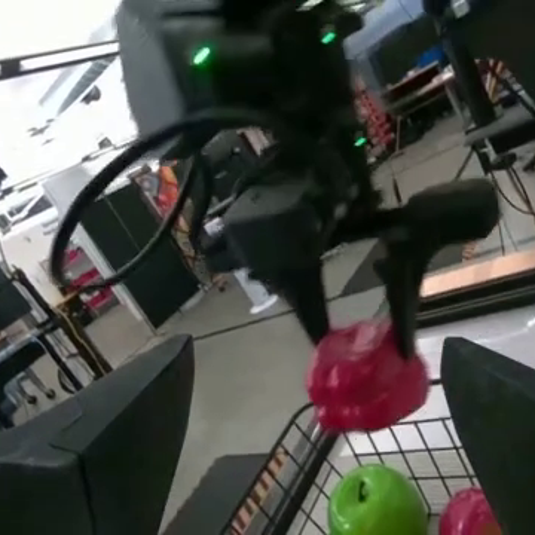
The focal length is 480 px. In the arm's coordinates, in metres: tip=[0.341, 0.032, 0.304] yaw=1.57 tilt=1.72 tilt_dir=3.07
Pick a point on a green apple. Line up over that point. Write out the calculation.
Green apple: at (369, 498)
Going straight down, the gripper lands: below the picture
Offset right in the picture ≈ -0.040 m
Offset up in the picture ≈ 0.248 m
Picture right, in the arm's axes = (cos(yaw), sin(yaw)) = (cos(1.57), sin(1.57)) = (0.001, 1.000)
Picture up, in the arm's axes = (-sin(yaw), cos(yaw)) = (-1.000, 0.001)
Move = offset right × picture right + offset up × picture up = -0.040 × (0.001, 1.000) + 0.248 × (-1.000, 0.001) = (-0.248, -0.040) m
Target = tip + move = (0.341, 0.032) + (-0.248, -0.040) = (0.093, -0.008) m
Distance to move = √((-0.248)² + (-0.040)²) = 0.251 m
Lined up to begin with (within 0.02 m)? 0.251 ≥ 0.02, so no
